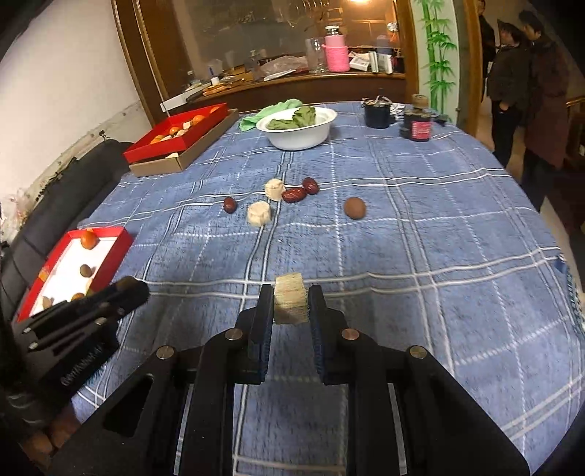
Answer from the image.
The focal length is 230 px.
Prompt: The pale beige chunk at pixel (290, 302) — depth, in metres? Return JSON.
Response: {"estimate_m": 0.110}

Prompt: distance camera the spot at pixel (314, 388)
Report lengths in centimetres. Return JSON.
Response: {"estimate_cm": 13.3}

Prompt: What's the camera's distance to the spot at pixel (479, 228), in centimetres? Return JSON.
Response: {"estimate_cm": 18.9}

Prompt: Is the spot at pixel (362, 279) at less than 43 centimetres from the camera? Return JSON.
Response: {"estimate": true}

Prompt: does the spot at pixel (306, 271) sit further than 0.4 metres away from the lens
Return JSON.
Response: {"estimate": false}

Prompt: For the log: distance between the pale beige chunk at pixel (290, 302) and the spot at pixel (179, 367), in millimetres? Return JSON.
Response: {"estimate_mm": 63}

